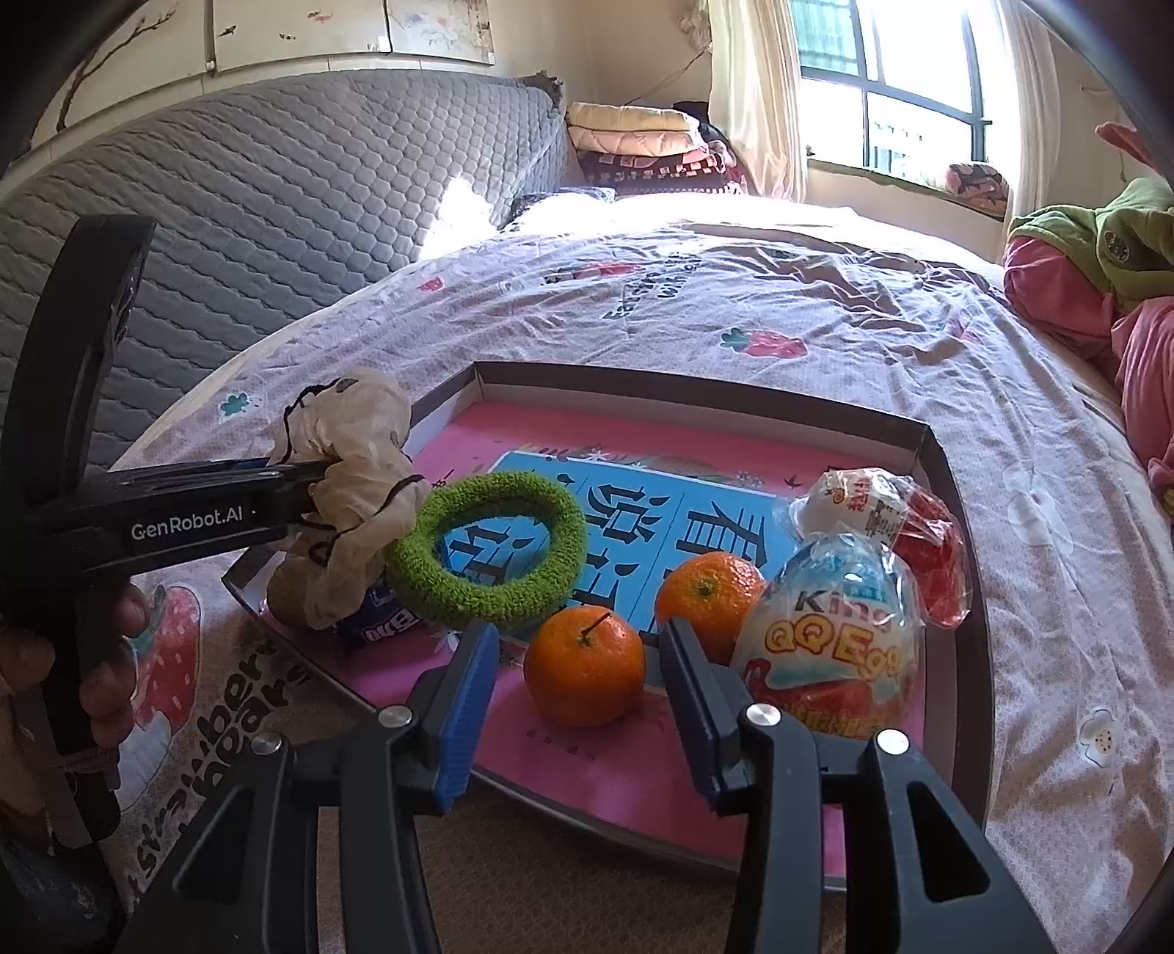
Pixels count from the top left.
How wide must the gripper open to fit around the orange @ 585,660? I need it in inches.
1.4
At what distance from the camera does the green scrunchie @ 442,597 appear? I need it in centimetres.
13.8
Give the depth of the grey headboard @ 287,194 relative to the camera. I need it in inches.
20.7
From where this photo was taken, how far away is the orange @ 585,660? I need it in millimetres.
124
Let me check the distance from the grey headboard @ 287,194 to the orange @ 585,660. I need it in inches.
35.9
